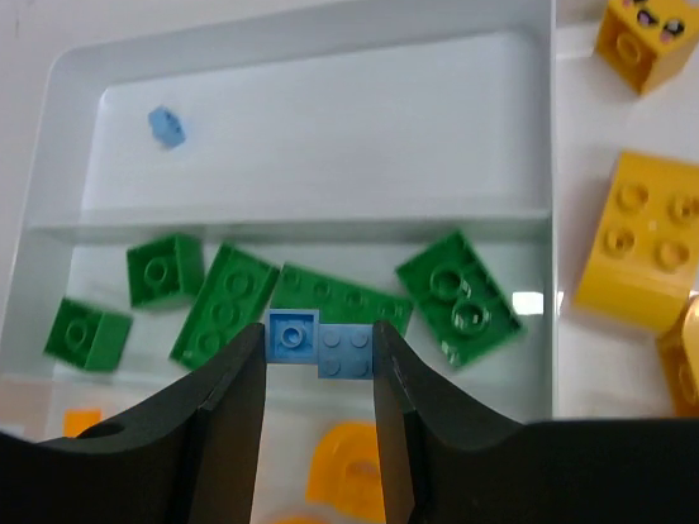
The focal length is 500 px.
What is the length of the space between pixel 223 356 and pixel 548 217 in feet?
0.426

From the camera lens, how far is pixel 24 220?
0.262 metres

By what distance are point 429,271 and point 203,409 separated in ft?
0.442

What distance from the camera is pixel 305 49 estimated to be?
0.861 ft

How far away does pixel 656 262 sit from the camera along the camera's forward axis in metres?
0.166

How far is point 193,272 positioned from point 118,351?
63 millimetres

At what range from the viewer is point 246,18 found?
0.243 metres

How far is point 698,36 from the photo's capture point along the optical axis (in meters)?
0.188

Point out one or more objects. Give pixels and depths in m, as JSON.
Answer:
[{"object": "light blue plate", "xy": [322, 344], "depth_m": 0.145}]

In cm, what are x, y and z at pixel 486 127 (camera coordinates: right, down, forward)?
(6.3, -6.2, 23.0)

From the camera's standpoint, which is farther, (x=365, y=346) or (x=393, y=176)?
(x=393, y=176)

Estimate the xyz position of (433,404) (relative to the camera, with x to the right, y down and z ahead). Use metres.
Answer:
(0.014, 0.024, 0.085)

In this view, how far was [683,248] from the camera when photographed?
0.162 m

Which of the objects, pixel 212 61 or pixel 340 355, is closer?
pixel 340 355

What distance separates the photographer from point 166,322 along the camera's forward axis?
0.260 metres

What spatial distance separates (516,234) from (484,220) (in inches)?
0.76

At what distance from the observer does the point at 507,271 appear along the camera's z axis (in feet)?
0.697

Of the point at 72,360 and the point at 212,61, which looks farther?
the point at 212,61
